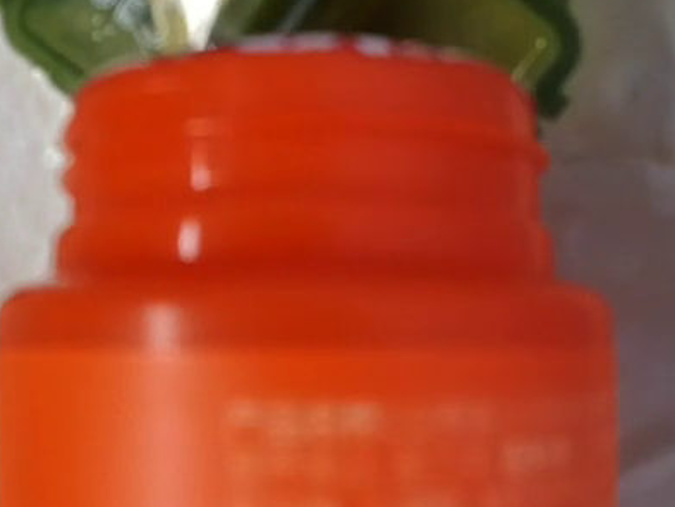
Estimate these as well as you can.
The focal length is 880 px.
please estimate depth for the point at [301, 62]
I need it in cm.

5.7 cm

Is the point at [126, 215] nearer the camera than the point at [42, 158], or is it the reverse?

the point at [126, 215]

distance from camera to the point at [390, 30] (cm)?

9.4 cm

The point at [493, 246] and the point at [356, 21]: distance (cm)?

4.2 cm

